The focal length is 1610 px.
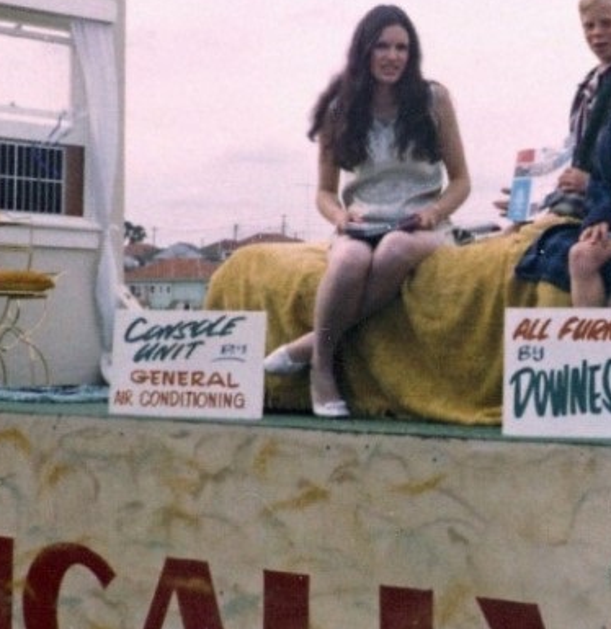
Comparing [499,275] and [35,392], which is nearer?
[499,275]

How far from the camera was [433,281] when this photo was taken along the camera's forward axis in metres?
4.56

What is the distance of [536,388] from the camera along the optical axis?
3532 mm

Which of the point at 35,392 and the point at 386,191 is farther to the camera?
the point at 35,392

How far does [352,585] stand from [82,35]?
4.28 m

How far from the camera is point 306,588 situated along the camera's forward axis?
3.63m

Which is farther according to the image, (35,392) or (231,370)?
(35,392)

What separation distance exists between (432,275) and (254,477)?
3.45ft

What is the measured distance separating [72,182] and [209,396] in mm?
3499

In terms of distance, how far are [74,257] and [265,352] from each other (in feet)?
9.38

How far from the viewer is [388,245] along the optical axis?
4.57m

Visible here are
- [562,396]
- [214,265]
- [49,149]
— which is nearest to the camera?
[562,396]

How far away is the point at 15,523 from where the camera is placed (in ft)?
14.2

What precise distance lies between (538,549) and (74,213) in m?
4.60

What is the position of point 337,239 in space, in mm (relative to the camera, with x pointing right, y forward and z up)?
(93, 4698, 219)

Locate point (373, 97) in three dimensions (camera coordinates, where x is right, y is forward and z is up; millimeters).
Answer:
(205, 4846, 656)

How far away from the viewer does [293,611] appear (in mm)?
3652

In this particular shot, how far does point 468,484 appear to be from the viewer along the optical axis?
3.37 m

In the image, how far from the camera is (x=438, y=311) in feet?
14.9

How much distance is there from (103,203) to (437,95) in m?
3.01

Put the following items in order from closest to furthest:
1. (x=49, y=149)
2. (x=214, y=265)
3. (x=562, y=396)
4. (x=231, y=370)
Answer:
(x=562, y=396) → (x=231, y=370) → (x=214, y=265) → (x=49, y=149)

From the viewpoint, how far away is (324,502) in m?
3.62

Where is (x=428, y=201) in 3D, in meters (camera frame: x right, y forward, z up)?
(0.37, 4.77, 0.33)
